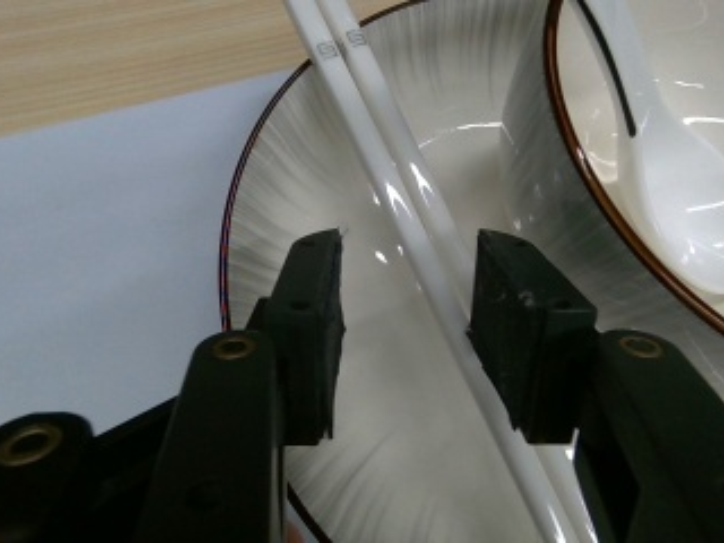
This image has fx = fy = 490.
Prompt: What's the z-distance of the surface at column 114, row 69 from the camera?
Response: about 180 mm

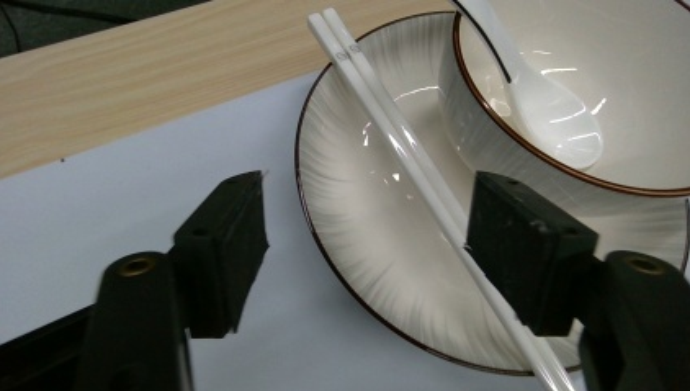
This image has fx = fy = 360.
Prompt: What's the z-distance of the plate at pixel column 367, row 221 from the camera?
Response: about 170 mm

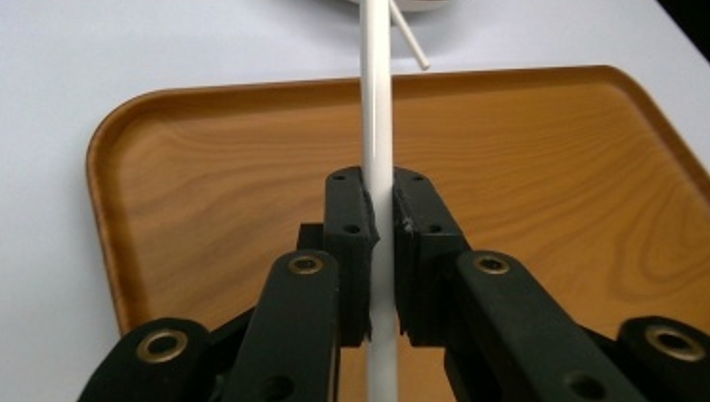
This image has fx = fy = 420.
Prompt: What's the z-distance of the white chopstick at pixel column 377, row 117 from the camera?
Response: about 102 mm

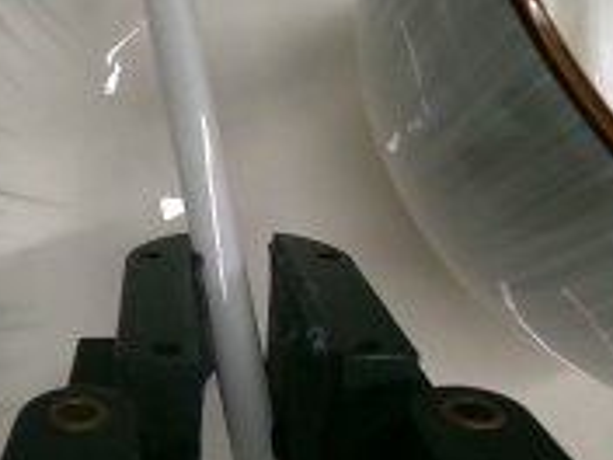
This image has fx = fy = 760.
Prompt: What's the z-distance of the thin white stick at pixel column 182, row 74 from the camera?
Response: about 106 mm

